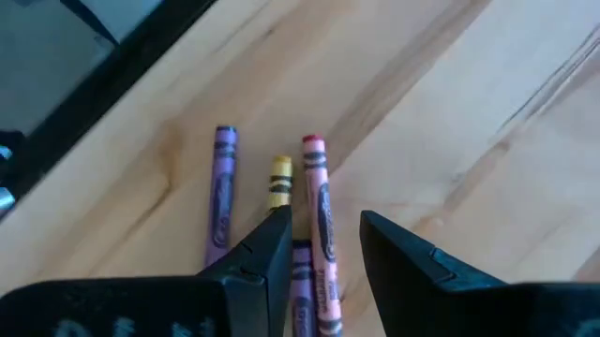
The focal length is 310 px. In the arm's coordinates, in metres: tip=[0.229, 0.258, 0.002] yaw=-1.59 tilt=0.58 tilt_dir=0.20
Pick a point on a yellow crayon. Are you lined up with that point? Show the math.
Yellow crayon: at (279, 186)
Spot straight below the gripper: (336, 221)
Gap right in the picture ≈ -0.021 m
Gap up in the picture ≈ 0.013 m
Picture right, in the arm's axes = (cos(yaw), sin(yaw)) = (cos(-1.59), sin(-1.59)) = (-0.019, -1.000)
Picture up, in the arm's axes = (-sin(yaw), cos(yaw)) = (1.000, -0.019)
Move = gap right · picture right + gap up · picture up = -0.021 · (-0.019, -1.000) + 0.013 · (1.000, -0.019) = (0.013, 0.021) m
Target = tip + move = (0.229, 0.258) + (0.013, 0.021) = (0.242, 0.279) m
Distance to move = √(0.013² + 0.021²) = 0.025 m
Lined up (within 0.02 m)? 0.025 ≥ 0.02, so no
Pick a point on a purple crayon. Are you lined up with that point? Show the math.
Purple crayon: at (226, 136)
Spot straight below the gripper: (336, 221)
Gap right in the picture ≈ -0.044 m
Gap up in the picture ≈ 0.034 m
Picture right, in the arm's axes = (cos(yaw), sin(yaw)) = (cos(-1.59), sin(-1.59)) = (-0.019, -1.000)
Picture up, in the arm's axes = (-sin(yaw), cos(yaw)) = (1.000, -0.019)
Move = gap right · picture right + gap up · picture up = -0.044 · (-0.019, -1.000) + 0.034 · (1.000, -0.019) = (0.035, 0.043) m
Target = tip + move = (0.229, 0.258) + (0.035, 0.043) = (0.264, 0.301) m
Distance to move = √(0.035² + 0.043²) = 0.055 m
Lined up (within 0.02 m)? 0.055 ≥ 0.02, so no
